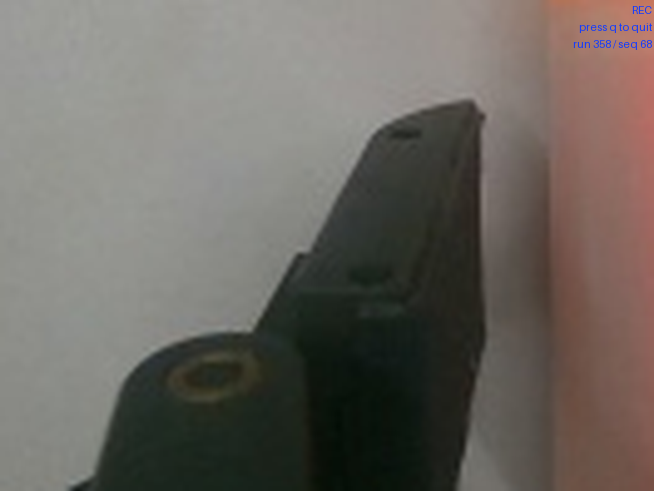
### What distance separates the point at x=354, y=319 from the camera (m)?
0.07 m.

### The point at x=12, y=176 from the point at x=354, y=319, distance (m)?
0.06 m.

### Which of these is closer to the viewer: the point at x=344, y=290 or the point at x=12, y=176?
The point at x=344, y=290.

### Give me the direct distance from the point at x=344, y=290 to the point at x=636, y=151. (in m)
0.04 m.

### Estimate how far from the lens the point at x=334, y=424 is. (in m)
0.07 m.

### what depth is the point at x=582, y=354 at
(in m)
0.08 m.

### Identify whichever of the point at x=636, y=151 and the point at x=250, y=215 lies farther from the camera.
The point at x=250, y=215.

